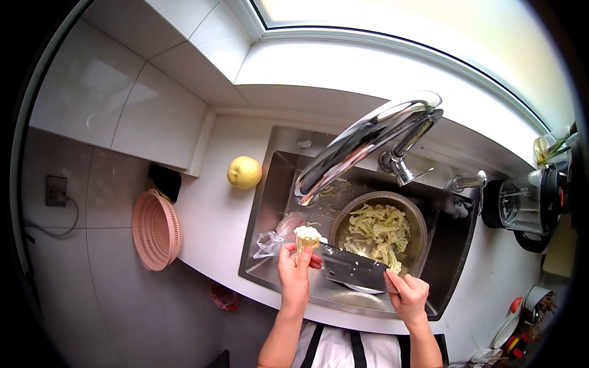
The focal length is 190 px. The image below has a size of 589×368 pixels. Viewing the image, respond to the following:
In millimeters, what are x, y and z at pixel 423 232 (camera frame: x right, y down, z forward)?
(410, 151, 486)

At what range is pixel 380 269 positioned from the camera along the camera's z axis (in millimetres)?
337

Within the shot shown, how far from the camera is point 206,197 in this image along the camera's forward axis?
568 millimetres

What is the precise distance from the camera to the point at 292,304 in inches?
11.58

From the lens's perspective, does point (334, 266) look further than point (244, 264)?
No

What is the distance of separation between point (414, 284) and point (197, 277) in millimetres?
1144

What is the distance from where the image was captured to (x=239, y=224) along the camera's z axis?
20.59 inches

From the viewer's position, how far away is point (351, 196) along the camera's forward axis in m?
0.66

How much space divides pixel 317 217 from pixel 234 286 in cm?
37.5

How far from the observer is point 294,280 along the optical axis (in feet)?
1.03

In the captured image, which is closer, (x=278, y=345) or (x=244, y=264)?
(x=278, y=345)

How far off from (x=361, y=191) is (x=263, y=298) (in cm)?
48.0

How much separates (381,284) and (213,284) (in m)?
1.14

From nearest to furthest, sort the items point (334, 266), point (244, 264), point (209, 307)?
point (334, 266) → point (244, 264) → point (209, 307)

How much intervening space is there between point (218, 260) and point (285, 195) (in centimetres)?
33.7

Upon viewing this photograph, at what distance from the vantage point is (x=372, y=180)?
25.37 inches

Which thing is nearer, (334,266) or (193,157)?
(334,266)

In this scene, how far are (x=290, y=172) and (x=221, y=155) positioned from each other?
25.8 centimetres

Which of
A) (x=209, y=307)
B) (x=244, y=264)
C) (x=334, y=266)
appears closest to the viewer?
(x=334, y=266)

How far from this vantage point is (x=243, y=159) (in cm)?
47.0

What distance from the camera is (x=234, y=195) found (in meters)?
0.53

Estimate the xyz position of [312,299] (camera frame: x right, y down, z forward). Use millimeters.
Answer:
(49, 312, 448)

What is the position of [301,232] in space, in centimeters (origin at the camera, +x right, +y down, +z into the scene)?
(1.4, 9.1, 35.4)
